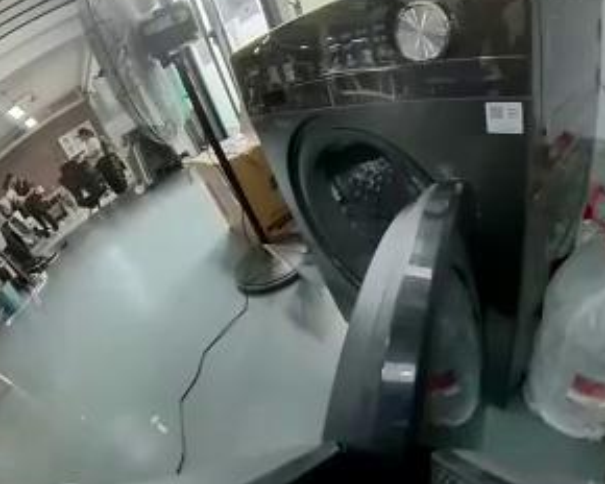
- depth of the spot at (234, 103)
Give it in millimeters. Tell me briefly.
- I'd say 2942 mm.
- Need the closer of the spot at (303, 34) and the spot at (297, 364) to the camera. Tell me briefly.
- The spot at (303, 34), I think.
- Estimate the camera's range to the spot at (295, 311). Give it in millimeters. Tell me briefly.
- It's 1242 mm away.
- Of the two, the spot at (245, 416) and the spot at (562, 426), which one is farther back? Tell me briefly.
- The spot at (245, 416) is deeper.
- Calculate the distance from the spot at (245, 416) to the spot at (297, 364). Give it in millimeters. Tell me briefly.
- Around 243 mm, point to point.
- Measure the spot at (234, 103) to the spot at (295, 311), straight line. Give it in millimeters. Tell me briefly.
- About 2383 mm apart.
- Based on this photo, what's the distance between the spot at (303, 34) and the spot at (562, 426)? Give it in millimeters. Tell me briefly.
- I get 913 mm.
